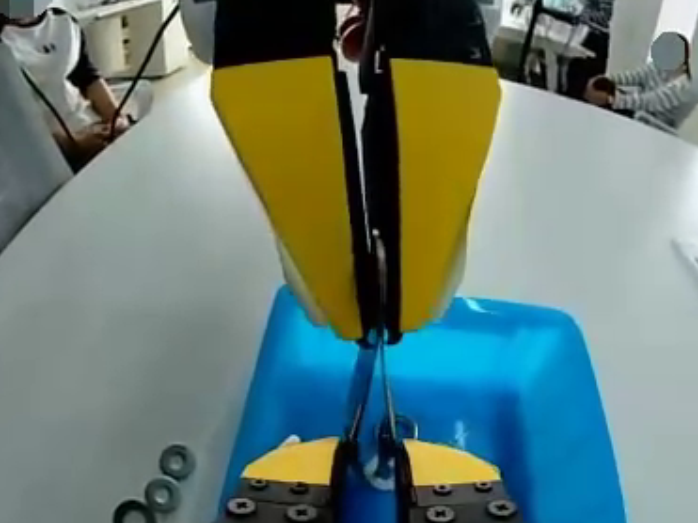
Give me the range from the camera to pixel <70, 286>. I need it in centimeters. 20.2 centimeters
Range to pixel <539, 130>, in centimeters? 45.3 centimeters
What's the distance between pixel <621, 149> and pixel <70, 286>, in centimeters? 65.0 centimeters
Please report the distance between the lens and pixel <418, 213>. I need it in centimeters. 6.2 centimeters
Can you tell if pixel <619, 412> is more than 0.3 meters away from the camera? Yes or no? no
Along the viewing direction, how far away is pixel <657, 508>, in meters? 0.121 meters
